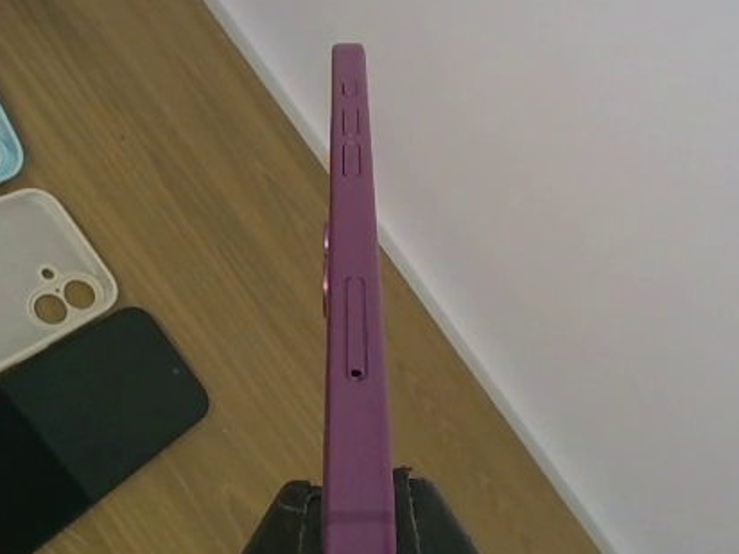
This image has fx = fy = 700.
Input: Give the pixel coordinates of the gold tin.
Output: gold tin not visible
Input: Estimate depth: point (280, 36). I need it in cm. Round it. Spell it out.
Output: fifty-four centimetres
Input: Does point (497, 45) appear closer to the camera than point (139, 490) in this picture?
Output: no
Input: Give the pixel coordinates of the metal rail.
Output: not visible
